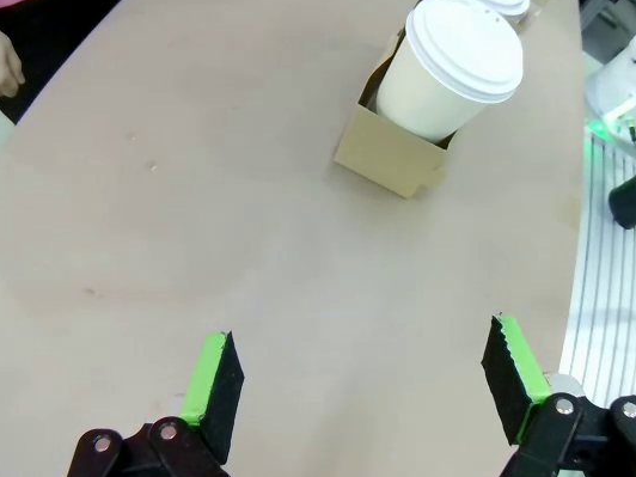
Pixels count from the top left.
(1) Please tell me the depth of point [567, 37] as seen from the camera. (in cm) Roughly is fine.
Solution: 57 cm
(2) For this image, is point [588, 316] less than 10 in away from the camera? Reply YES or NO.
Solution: NO
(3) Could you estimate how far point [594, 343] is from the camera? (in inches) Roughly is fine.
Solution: 22 in
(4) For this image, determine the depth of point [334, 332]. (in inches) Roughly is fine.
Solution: 14 in
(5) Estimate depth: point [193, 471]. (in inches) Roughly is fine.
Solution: 3 in
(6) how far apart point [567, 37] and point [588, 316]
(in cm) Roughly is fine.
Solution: 45 cm
